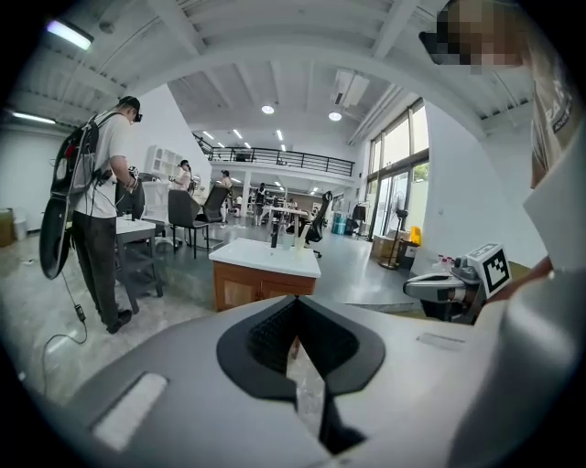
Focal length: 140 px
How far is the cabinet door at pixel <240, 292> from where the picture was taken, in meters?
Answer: About 0.712 m.
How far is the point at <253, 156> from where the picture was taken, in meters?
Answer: About 6.002 m.
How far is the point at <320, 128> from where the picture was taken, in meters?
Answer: About 5.457 m.
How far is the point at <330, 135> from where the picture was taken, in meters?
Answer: About 5.642 m.
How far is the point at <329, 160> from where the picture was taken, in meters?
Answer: About 5.920 m.
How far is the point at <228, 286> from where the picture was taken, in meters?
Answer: About 0.708 m.
